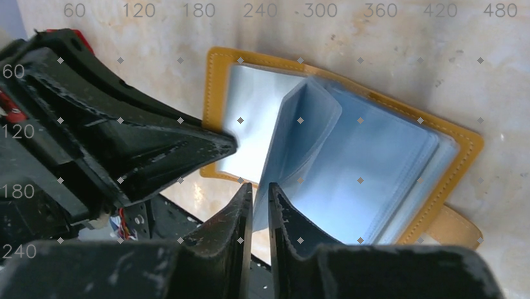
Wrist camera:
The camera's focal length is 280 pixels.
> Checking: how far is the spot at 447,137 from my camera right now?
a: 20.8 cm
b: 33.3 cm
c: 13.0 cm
c
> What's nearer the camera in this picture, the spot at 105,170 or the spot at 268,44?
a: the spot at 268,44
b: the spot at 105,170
b
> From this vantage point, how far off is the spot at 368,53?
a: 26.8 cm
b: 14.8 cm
b
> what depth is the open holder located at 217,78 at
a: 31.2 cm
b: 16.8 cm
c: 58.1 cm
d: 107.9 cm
b
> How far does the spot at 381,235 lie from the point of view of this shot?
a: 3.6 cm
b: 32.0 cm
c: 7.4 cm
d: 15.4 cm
d
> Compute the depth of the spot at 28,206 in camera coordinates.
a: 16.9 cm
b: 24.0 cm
a
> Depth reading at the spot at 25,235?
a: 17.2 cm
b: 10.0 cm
a
